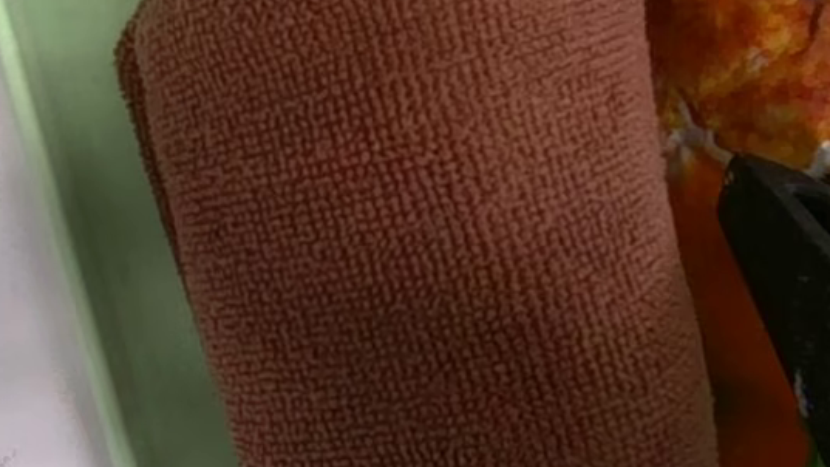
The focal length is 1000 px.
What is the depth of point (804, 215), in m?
0.11
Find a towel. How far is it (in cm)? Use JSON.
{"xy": [387, 71], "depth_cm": 10.2}
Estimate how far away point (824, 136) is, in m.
0.12
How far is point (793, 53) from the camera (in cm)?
12.2
